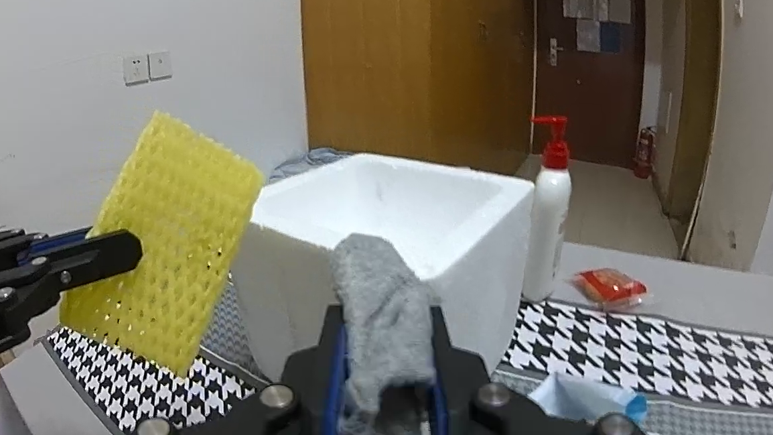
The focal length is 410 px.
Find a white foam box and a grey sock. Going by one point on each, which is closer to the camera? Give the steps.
White foam box: pixel (477, 286), depth: about 23.5 cm
Grey sock: pixel (384, 298), depth: about 11.1 cm
Compare the depths: 11.1 < 23.5
Closer: grey sock
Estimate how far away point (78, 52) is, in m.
0.826
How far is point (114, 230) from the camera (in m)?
0.152
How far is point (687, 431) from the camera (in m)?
0.231
